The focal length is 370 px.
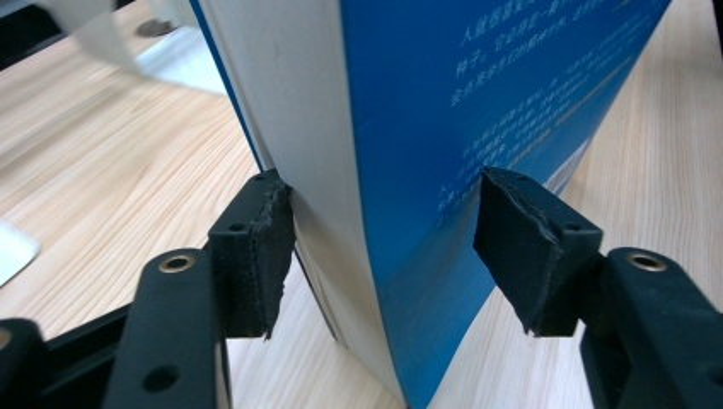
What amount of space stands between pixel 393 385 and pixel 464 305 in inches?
1.73

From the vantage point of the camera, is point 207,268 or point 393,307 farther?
point 393,307

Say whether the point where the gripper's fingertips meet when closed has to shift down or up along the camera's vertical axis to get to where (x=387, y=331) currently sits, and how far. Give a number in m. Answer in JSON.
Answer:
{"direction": "down", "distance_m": 0.031}

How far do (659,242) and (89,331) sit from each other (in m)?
0.25

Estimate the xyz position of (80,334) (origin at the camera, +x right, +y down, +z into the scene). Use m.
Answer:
(-0.050, 0.023, 0.065)

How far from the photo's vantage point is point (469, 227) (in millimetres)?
113

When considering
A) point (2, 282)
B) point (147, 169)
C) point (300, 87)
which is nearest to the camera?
point (300, 87)

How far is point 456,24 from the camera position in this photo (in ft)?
0.21

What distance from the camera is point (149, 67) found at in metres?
0.34

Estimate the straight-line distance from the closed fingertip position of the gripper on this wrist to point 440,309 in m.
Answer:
0.04

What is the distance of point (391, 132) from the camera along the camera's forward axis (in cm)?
6.5

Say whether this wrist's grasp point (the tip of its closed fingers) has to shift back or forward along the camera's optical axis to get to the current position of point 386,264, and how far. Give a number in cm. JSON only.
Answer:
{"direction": "back", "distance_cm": 2.9}

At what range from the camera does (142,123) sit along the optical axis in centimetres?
29.1

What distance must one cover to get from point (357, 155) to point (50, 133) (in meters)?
0.34

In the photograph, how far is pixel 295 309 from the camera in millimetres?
185

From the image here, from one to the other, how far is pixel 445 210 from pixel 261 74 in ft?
0.17

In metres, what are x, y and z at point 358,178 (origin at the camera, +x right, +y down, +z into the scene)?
(0.000, -0.005, 0.065)

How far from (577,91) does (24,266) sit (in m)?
0.30

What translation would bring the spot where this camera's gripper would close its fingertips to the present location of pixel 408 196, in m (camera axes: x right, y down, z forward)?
(0.000, -0.004, -0.034)

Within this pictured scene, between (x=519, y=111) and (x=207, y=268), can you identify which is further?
(x=519, y=111)

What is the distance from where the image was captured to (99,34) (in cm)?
29.2

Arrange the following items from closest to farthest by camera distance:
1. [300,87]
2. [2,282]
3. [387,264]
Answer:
[300,87] < [387,264] < [2,282]

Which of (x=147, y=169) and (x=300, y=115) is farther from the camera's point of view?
(x=147, y=169)

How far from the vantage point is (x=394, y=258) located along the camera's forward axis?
84 millimetres

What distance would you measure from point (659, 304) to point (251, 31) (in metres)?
0.08

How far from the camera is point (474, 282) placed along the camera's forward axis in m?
0.15

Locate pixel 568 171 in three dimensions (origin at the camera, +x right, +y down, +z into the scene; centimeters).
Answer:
(11.8, -1.9, 20.9)
